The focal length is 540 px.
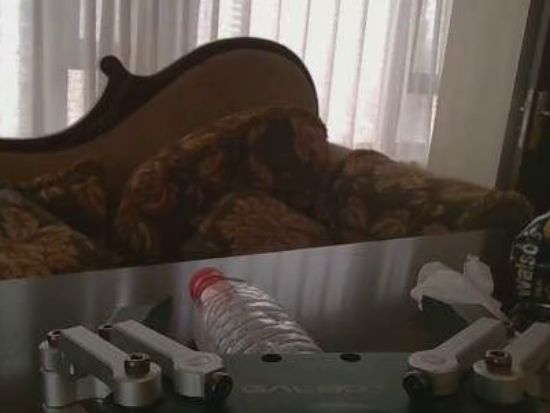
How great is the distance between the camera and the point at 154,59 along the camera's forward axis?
2301 millimetres

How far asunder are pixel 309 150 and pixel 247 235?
1.343ft

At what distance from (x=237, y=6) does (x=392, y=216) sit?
1.407m

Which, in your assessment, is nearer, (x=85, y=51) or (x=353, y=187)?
(x=353, y=187)

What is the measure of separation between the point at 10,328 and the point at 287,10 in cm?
242.3

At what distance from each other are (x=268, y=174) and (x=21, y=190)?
0.706 meters

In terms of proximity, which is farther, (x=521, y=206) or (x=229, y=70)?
(x=229, y=70)

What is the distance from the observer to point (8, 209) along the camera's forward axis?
4.295 ft

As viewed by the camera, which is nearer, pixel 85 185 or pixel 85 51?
pixel 85 185

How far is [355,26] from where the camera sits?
2792mm

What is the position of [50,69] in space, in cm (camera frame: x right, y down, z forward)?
(-88.2, -53.9, 208.7)

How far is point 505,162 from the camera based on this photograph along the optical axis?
2.275 metres

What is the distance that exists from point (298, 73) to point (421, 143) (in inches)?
59.11

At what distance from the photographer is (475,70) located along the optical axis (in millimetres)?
2379

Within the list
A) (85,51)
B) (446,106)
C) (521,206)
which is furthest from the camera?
(446,106)

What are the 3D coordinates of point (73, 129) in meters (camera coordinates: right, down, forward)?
(-0.619, -0.237, 1.648)

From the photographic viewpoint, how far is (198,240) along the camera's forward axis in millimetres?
1481

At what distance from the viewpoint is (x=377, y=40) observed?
2.898 meters

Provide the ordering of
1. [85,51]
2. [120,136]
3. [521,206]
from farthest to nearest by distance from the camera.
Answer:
[85,51], [120,136], [521,206]

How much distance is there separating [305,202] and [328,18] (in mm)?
1342

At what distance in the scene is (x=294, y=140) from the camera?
172.2 centimetres

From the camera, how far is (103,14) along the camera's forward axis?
7.032 feet

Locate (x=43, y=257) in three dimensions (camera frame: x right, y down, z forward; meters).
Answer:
(-0.527, 0.115, 1.231)
